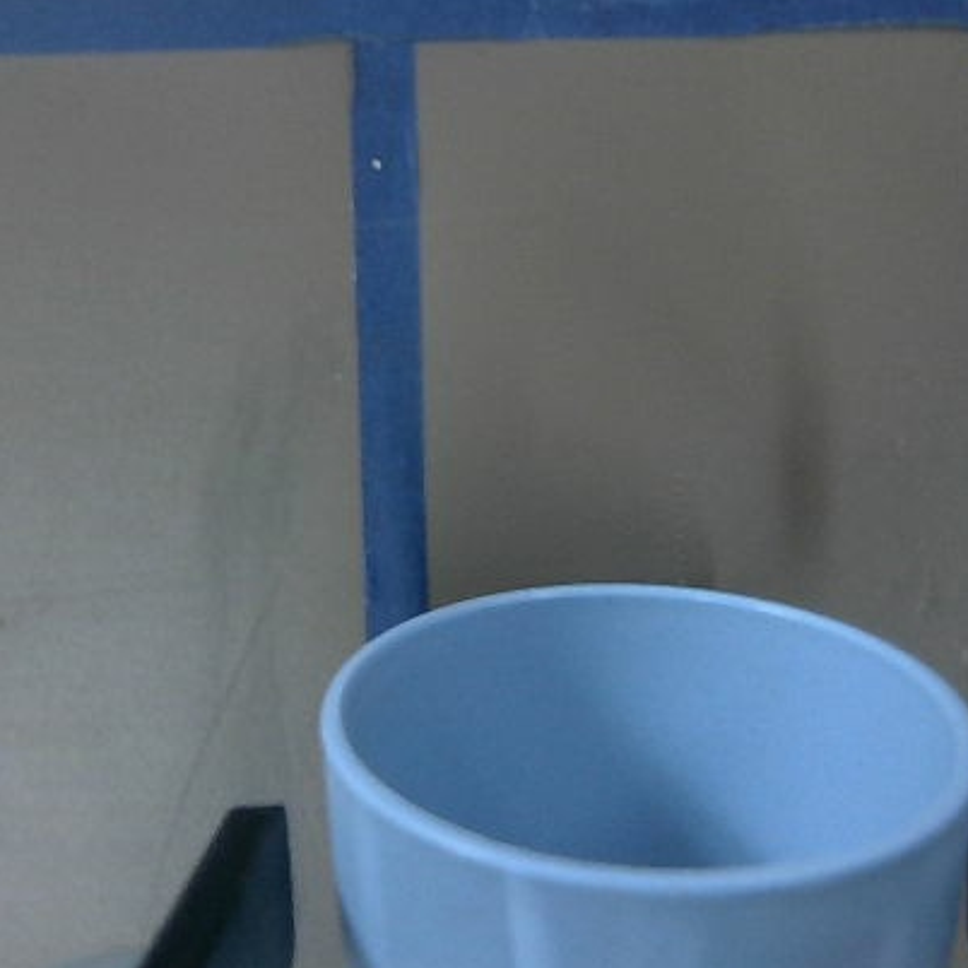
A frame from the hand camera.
Along the tool axis, the cup at (x=608, y=791) sits beyond the tool tip by 1 cm.
